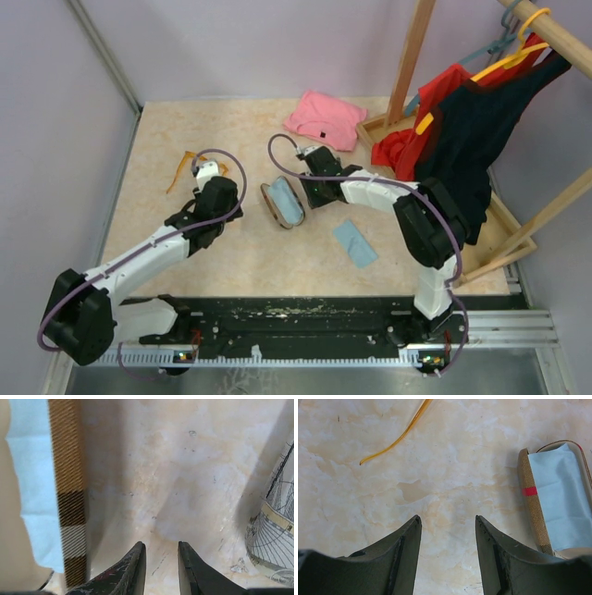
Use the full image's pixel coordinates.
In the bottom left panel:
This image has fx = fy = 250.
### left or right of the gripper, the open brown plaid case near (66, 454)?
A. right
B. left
B. left

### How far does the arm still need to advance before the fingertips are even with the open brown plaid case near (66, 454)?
0.8 centimeters

